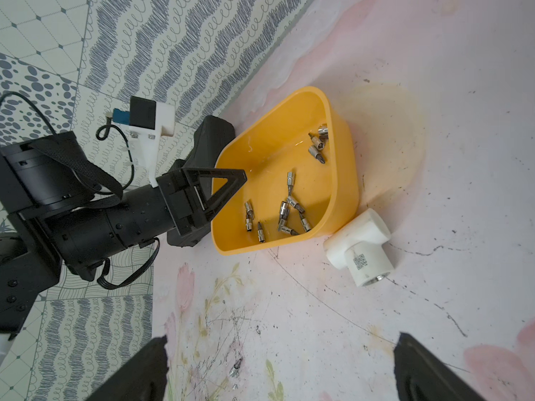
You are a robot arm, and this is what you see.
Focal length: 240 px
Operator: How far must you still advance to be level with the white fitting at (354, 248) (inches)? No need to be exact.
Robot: 5 inches
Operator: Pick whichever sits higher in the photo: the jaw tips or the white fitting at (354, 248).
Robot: the white fitting at (354, 248)
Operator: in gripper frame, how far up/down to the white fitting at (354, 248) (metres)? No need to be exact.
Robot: 0.05 metres down
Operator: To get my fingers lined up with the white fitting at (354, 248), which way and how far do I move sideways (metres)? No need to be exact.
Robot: 0.07 metres to the right
